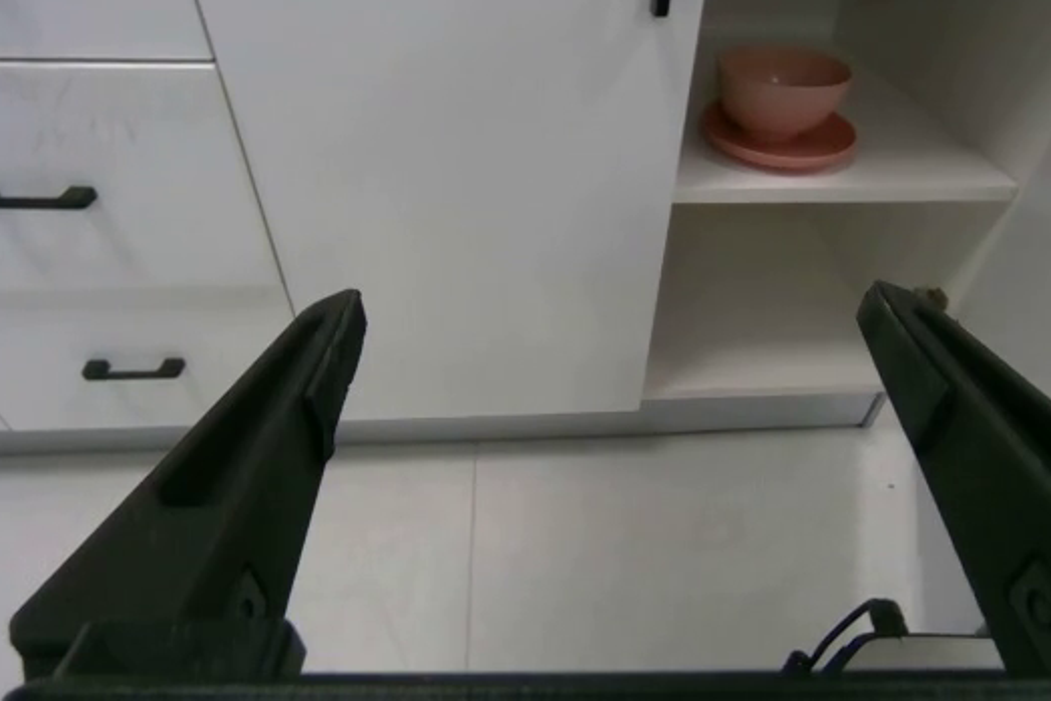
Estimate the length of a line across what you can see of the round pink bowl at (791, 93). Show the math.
Real size ≈ 12.4 cm
Edge pixels: (722, 93), (845, 93)
Apparent size = 845 − 722 = 123 px
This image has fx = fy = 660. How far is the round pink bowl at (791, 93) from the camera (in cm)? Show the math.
Depth = focal length × real size ÷ apparent size = 660 × 12.4 ÷ 123 = 66.5 cm
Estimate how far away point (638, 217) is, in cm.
65.1
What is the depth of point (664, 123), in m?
0.591
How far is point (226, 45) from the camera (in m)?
0.517
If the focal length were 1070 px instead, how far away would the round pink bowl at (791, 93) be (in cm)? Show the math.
Depth = focal length × real size ÷ apparent size = 1070 × 12.4 ÷ 123 = 107.9 cm
